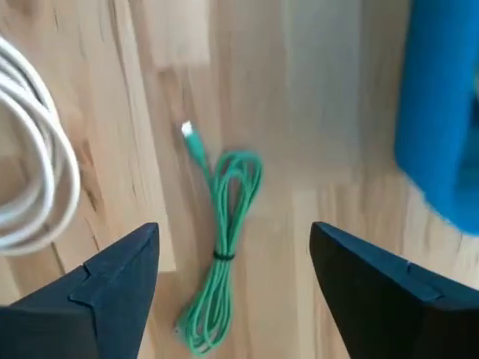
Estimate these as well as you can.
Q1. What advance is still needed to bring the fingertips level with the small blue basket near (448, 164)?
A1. 0.042 metres

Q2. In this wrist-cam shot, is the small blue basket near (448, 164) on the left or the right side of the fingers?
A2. Right

